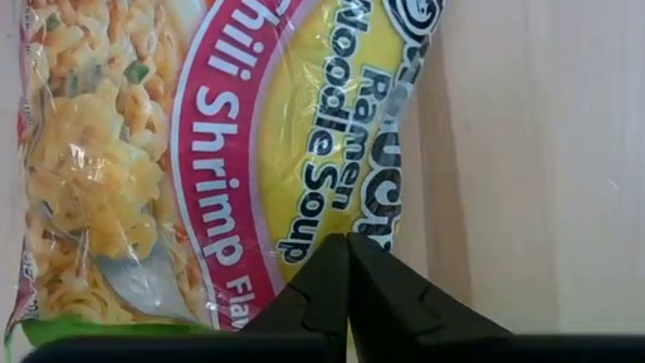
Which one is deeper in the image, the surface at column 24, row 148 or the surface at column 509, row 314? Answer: The surface at column 509, row 314.
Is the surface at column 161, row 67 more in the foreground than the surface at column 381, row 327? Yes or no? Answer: No.
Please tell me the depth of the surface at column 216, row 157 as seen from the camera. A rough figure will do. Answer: 98 millimeters.
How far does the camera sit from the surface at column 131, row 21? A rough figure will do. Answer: 97 millimeters.
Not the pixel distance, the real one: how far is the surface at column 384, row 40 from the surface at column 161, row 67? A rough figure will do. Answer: 55 millimeters.
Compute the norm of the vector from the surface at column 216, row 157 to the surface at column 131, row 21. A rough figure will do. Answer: 39 millimeters.
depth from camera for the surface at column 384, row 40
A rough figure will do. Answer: 103 millimeters.
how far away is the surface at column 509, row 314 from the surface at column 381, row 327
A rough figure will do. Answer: 87 millimeters.
